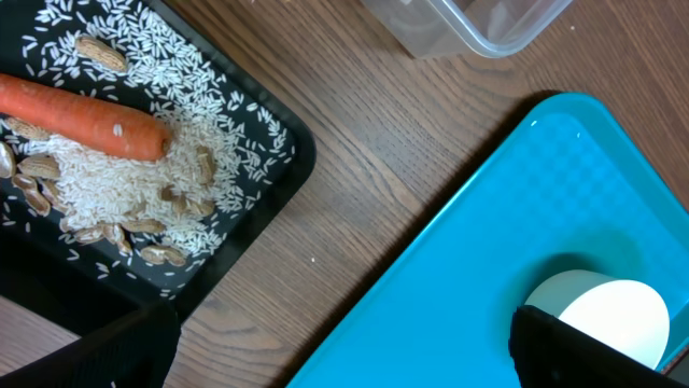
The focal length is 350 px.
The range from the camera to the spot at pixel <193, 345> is 27 cm.
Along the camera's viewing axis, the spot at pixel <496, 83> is 27 cm out.
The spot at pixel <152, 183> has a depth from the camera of 22 cm.
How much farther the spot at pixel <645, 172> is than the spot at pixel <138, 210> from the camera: 7 cm.
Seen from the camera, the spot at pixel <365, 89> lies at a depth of 25 cm.
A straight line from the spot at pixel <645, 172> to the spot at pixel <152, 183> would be 38 cm long.
